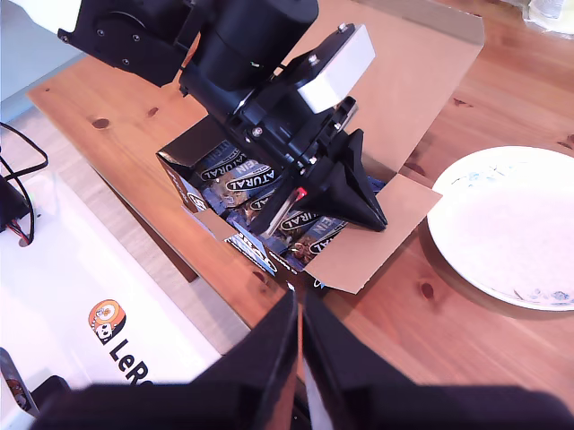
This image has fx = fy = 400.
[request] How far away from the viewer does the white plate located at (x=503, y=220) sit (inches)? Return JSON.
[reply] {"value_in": 17.1}
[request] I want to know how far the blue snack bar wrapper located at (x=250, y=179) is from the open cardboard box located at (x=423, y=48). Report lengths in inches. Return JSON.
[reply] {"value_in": 8.4}
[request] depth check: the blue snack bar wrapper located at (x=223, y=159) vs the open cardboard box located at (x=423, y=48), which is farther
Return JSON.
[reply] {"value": "blue snack bar wrapper"}
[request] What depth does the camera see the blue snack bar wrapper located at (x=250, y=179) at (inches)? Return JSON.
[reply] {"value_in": 16.9}
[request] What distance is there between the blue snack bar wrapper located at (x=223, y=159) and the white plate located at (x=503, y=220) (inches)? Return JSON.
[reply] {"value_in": 12.4}
